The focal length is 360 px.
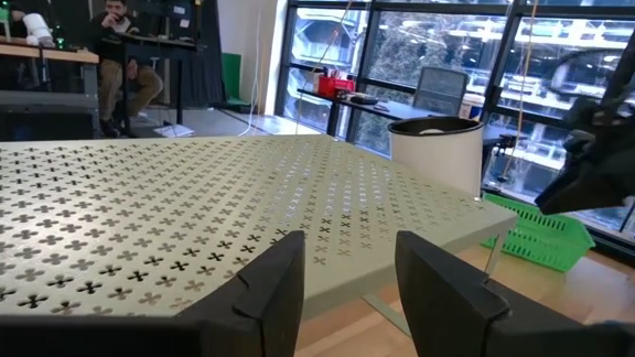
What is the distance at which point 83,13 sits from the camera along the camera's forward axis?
2988 mm

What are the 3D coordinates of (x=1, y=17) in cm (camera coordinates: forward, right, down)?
(216.4, -192.0, -98.1)

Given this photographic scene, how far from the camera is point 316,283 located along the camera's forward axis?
150 mm

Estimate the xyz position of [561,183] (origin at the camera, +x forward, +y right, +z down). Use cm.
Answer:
(44.6, 30.7, 0.6)

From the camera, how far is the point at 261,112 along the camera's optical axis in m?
5.031

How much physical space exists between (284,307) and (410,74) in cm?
390.3

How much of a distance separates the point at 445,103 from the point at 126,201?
3376 mm

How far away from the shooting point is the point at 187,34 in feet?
10.139

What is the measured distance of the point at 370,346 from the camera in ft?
1.057

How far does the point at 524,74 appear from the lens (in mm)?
2997

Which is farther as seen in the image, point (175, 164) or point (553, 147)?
point (553, 147)

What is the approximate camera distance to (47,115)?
7.093ft

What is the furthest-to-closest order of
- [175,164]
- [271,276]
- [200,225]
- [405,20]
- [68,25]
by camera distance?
1. [405,20]
2. [68,25]
3. [175,164]
4. [200,225]
5. [271,276]

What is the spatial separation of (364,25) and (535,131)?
2070 mm

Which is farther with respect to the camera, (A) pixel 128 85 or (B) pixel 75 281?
(A) pixel 128 85

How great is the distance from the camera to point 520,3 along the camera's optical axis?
9.821 feet

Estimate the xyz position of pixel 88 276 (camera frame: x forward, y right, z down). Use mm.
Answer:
(134, -87, 37)

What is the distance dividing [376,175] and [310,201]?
94mm

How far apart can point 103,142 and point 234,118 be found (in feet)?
14.330

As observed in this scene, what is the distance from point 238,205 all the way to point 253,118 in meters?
4.614

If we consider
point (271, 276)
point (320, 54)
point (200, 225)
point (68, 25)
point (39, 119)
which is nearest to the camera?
point (271, 276)

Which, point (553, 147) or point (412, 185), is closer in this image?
point (412, 185)

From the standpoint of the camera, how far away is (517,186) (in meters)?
3.130
